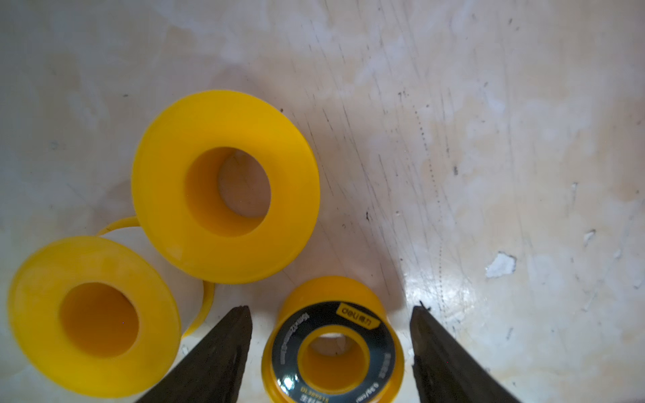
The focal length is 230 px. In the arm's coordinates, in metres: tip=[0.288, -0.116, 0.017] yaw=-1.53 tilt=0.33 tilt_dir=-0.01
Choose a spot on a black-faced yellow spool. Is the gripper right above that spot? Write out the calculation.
Black-faced yellow spool: at (332, 305)
Spot straight below the gripper: (324, 322)
Gap right in the picture: about 0.003 m
Gap up in the picture: about 0.014 m
Picture right, in the arm's axes = (cos(yaw), sin(yaw)) = (cos(-1.53), sin(-1.53)) = (0.041, -0.999)
Picture up, in the arm's axes = (-sin(yaw), cos(yaw)) = (0.999, 0.041)
Move = gap right * picture right + gap up * picture up = 0.003 * (0.041, -0.999) + 0.014 * (0.999, 0.041) = (0.014, -0.002) m
New position = tip + move = (0.288, -0.116) + (0.014, -0.002) = (0.302, -0.118) m
Length of the move = sqrt(0.014^2 + (-0.002)^2) = 0.014 m
Lined up (within 0.02 m)? 0.014 < 0.02, so yes
